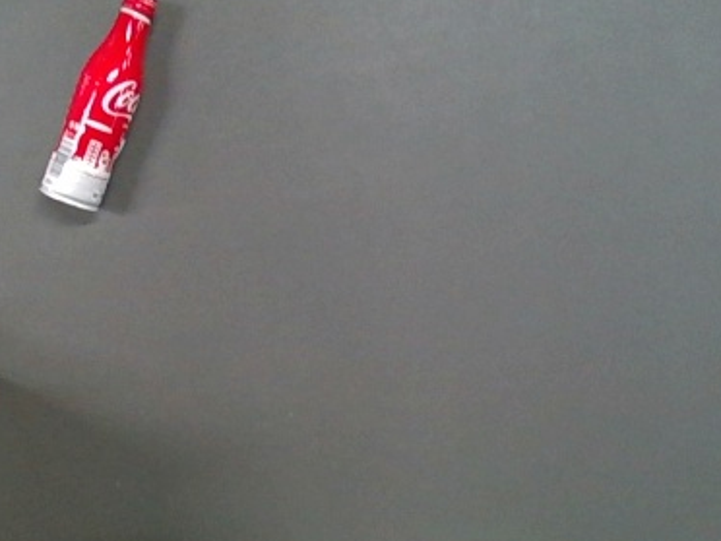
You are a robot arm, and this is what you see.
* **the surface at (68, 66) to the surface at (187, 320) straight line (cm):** 25.1
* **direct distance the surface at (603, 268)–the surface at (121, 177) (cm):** 44.7
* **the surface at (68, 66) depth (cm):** 65.4
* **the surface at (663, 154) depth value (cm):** 70.9
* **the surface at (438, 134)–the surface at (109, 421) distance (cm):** 40.3
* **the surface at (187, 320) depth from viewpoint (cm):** 67.9
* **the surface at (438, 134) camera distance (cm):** 68.9
